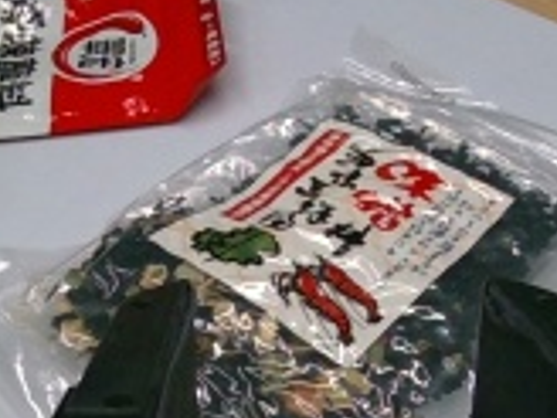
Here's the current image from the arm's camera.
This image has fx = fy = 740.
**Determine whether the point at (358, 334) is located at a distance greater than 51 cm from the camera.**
nope

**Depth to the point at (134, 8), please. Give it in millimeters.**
486

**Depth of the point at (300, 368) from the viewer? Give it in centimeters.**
24.7

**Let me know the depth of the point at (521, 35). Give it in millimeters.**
460

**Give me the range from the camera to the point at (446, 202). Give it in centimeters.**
31.6

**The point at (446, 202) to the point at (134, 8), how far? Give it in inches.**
10.5

